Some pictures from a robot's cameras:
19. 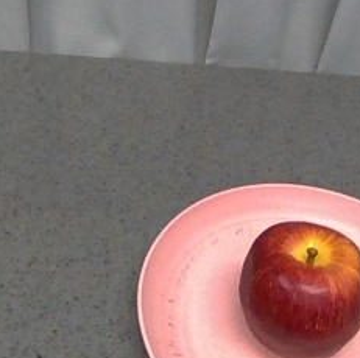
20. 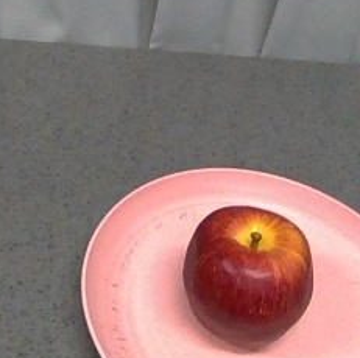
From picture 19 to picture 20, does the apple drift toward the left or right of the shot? left
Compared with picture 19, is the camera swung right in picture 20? yes
